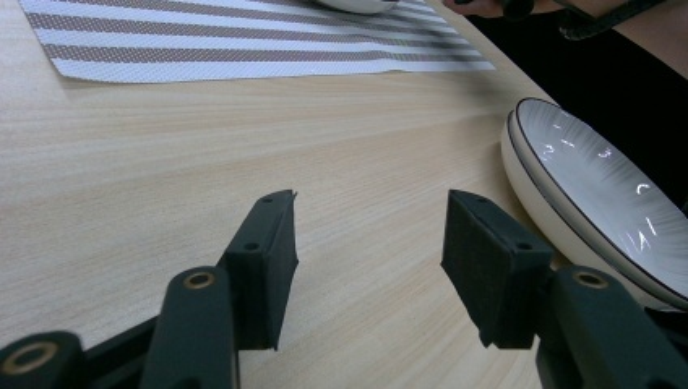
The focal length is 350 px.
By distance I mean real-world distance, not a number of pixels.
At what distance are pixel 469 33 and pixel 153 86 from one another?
45.4 cm

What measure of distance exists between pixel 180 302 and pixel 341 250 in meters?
0.101

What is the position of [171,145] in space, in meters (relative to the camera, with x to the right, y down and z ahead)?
(-0.074, -0.021, 0.149)

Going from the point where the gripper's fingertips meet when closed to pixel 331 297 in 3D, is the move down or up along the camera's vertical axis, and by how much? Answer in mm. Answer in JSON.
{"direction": "down", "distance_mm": 34}

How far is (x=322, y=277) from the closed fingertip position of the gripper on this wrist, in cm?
4.5

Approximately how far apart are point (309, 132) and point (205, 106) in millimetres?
55

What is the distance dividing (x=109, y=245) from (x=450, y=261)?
10.8 cm

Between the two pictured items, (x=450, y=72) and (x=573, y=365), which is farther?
(x=450, y=72)

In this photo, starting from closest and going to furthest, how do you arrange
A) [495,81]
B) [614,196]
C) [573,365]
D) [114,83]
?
[573,365], [114,83], [614,196], [495,81]

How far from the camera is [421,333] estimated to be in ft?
0.495

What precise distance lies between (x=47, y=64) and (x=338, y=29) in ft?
0.682

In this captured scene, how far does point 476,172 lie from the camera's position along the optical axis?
0.260 metres

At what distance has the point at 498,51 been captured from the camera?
509 mm

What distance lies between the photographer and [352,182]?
0.190m

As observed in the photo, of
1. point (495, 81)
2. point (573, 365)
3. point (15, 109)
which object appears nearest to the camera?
point (573, 365)

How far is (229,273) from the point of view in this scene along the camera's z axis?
6.9 centimetres

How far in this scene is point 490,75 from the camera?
0.418 metres

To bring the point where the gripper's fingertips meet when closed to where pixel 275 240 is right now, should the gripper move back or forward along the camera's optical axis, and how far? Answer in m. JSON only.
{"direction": "back", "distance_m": 0.037}

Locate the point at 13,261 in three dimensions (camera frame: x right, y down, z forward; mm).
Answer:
(-95, 19, 100)

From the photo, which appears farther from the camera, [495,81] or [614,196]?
[495,81]

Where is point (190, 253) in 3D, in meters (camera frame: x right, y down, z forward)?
(-0.055, 0.021, 0.126)

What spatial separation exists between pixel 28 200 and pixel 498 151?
30.2cm

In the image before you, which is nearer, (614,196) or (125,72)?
(125,72)

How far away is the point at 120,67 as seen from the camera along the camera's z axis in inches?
6.33

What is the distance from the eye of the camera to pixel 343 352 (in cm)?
13.0

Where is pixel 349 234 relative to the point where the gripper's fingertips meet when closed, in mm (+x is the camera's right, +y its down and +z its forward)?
(-7, 11, 53)

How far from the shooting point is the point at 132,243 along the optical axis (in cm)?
11.8
